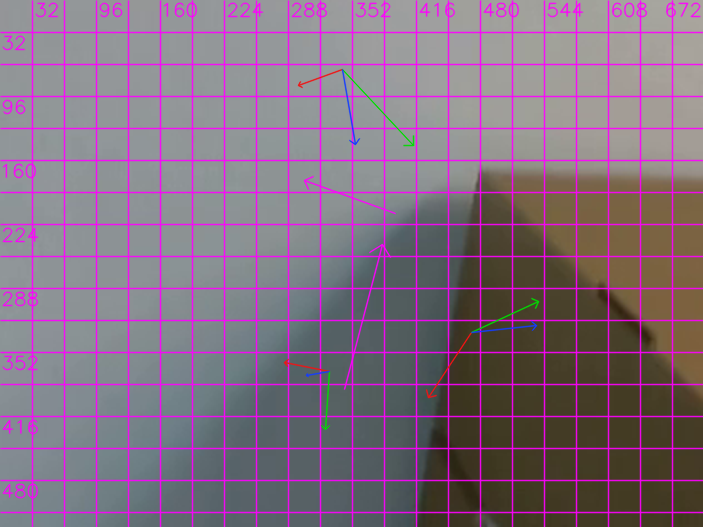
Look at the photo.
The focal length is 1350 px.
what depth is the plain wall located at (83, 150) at Approx. 64.3 cm
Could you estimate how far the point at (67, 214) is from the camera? Approx. 65.4 cm
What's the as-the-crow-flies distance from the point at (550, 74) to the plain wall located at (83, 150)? Approx. 22.7 cm
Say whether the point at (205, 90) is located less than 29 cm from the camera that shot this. No
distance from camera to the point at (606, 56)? Approx. 66.9 cm
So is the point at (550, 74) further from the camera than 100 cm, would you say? No
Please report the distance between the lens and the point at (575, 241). Approx. 59.5 cm
